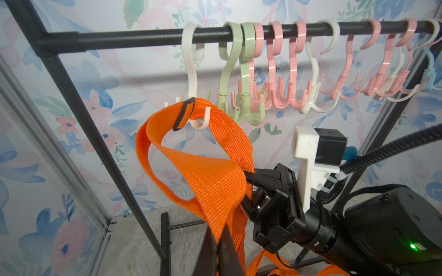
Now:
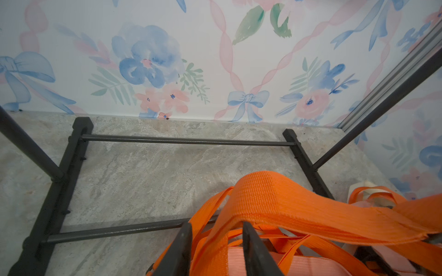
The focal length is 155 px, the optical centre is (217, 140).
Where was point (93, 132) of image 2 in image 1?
[170, 222]
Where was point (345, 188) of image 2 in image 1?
hidden
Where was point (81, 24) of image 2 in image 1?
[164, 166]
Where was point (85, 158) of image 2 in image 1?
[171, 242]
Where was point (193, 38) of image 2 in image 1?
[221, 153]
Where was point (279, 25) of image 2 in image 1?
[272, 131]
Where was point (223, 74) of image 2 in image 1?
hidden
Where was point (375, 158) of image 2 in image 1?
hidden
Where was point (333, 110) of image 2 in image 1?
hidden
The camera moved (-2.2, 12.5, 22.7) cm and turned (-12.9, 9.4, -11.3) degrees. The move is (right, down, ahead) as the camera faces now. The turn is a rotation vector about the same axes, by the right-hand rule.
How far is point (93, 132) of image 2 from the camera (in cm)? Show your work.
Match in image 1: (170, 222)
Lens distortion: small, but non-square pixels can throw off triangulation
Estimated depth ≈ 36.9 cm
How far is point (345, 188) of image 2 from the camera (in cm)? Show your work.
Match in image 1: hidden, so can't triangulate
Estimated depth ≈ 45.3 cm
